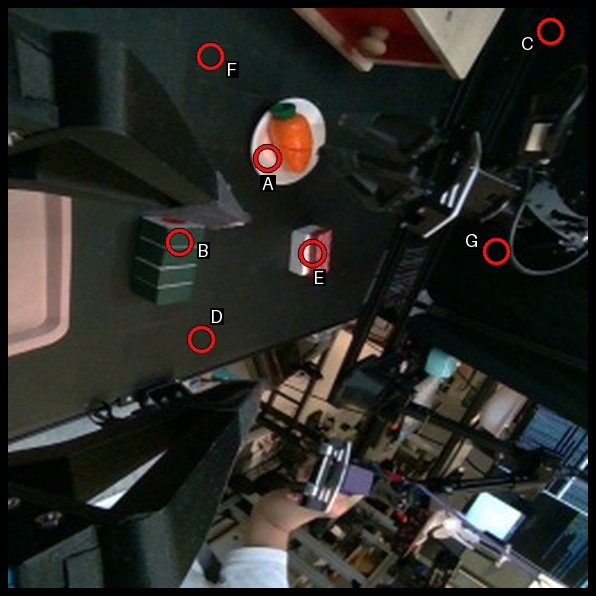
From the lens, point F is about 330 millimetres away.
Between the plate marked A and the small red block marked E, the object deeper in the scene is the small red block.
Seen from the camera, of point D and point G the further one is point G.
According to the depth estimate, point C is 674 millimetres from the camera.
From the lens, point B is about 361 millimetres away.
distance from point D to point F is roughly 341 millimetres
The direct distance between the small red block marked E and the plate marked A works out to 152 millimetres.
